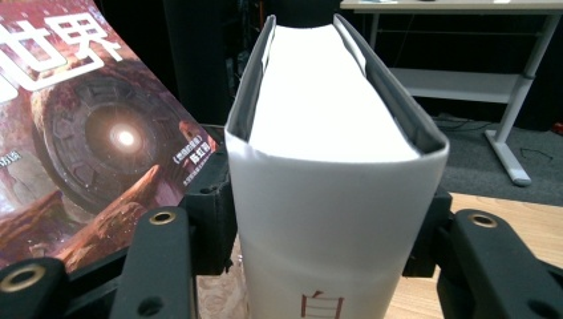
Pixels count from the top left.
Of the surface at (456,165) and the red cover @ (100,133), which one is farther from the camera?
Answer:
The surface at (456,165).
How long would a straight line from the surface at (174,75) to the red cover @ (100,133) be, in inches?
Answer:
About 45.0 inches.
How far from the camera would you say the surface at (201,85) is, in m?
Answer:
About 1.453 metres.
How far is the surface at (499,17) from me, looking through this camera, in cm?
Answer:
About 135.3 centimetres.
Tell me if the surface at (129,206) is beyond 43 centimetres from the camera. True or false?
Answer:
False.
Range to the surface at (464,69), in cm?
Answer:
About 152.6 centimetres.
